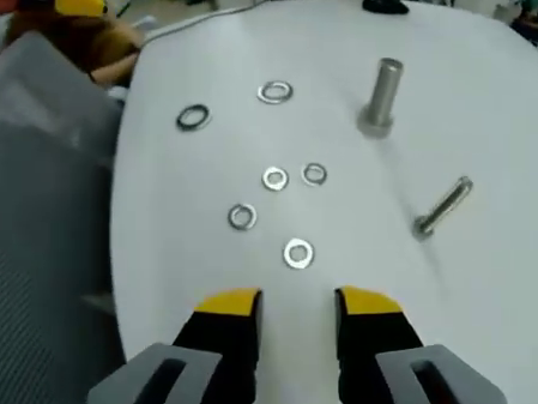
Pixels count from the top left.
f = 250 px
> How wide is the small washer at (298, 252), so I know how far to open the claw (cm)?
1.9 cm.
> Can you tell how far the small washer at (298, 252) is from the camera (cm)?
15.4 cm.
